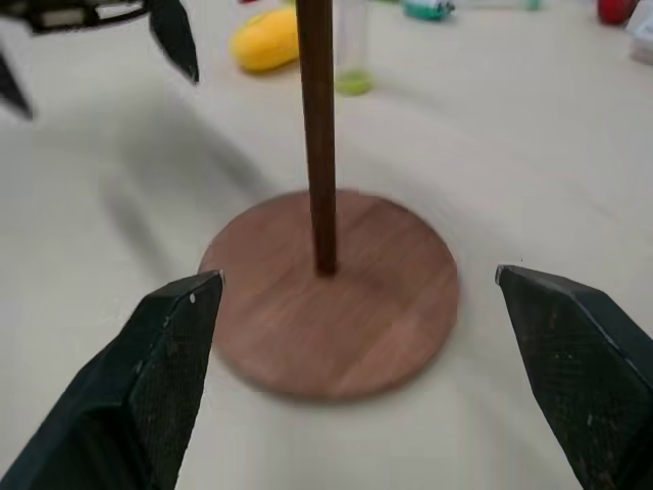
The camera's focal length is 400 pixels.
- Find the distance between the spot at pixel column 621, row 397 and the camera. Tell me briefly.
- Somewhere near 6.0 centimeters.
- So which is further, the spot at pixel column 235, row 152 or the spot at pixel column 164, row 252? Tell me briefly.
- That would be the spot at pixel column 235, row 152.
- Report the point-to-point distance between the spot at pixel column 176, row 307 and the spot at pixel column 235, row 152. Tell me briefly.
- The distance is about 26.3 centimeters.
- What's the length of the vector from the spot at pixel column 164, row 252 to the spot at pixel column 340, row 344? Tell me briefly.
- Roughly 12.6 centimeters in a straight line.
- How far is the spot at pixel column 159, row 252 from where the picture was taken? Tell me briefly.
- It's about 24.3 centimeters away.
